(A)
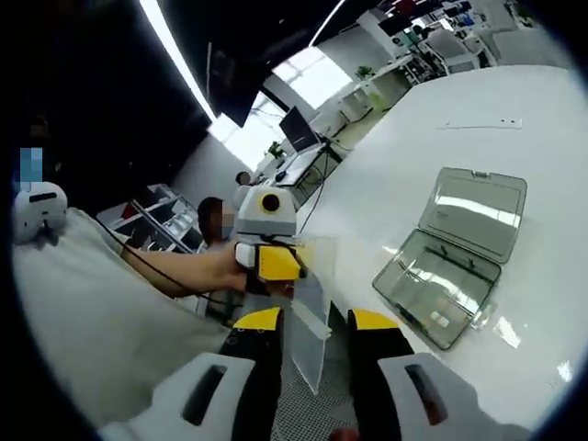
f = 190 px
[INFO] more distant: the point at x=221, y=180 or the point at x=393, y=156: point at x=221, y=180
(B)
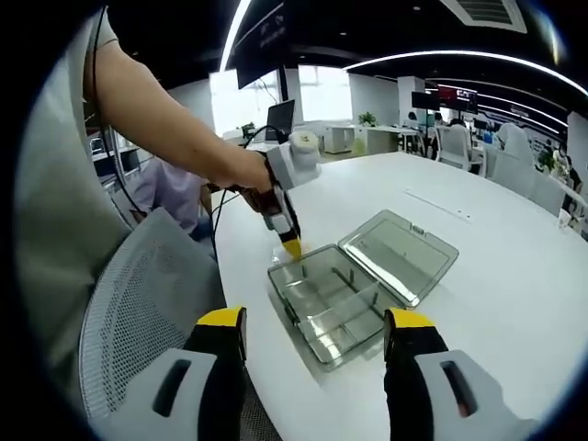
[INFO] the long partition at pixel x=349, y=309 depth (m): 0.23
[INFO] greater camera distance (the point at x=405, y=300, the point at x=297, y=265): point at x=297, y=265
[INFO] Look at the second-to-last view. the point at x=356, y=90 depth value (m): 3.57
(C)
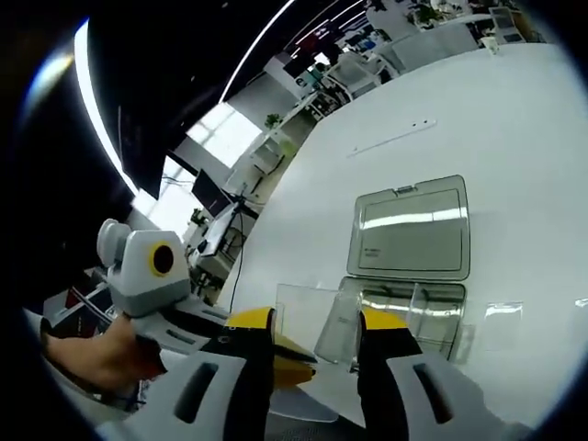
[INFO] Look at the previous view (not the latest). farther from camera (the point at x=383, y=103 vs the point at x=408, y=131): point at x=383, y=103
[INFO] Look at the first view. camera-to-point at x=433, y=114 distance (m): 0.53
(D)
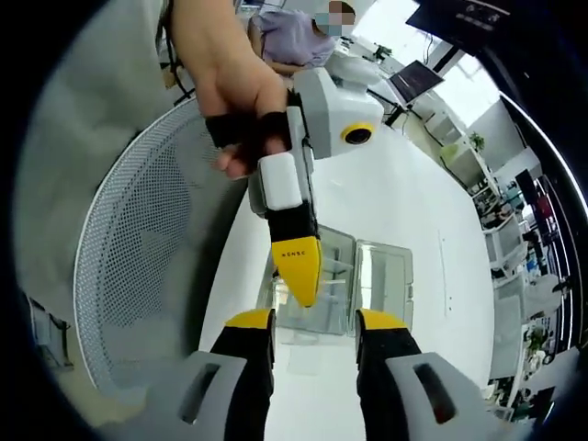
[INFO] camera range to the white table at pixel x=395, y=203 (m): 0.50
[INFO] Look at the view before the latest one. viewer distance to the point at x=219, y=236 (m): 0.80
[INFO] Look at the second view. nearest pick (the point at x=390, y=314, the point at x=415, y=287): point at x=390, y=314
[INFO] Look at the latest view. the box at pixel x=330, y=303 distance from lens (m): 0.30
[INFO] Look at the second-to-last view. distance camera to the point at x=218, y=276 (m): 2.32
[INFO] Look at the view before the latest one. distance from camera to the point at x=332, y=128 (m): 0.87
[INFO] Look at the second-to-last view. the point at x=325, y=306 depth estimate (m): 0.11
